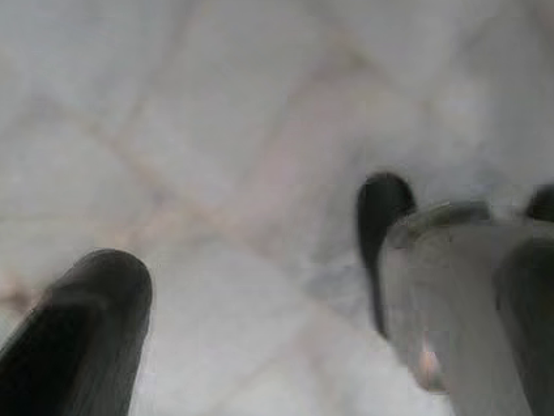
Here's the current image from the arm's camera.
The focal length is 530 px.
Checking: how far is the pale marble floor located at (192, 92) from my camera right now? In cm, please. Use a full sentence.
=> Along the camera's viewing axis, the pale marble floor located at (192, 92) is 56.3 cm out.
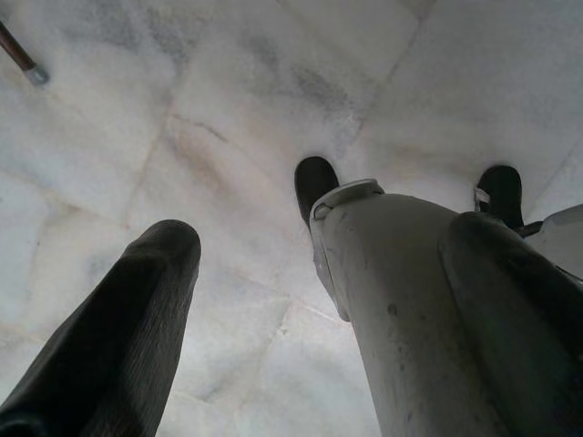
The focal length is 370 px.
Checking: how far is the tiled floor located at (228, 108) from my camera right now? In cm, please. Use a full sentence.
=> Along the camera's viewing axis, the tiled floor located at (228, 108) is 53.2 cm out.
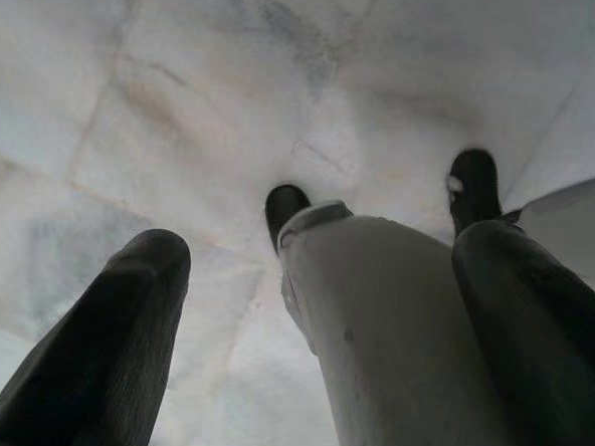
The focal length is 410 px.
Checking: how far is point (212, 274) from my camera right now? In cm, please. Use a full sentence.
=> Along the camera's viewing axis, point (212, 274) is 56.5 cm out.
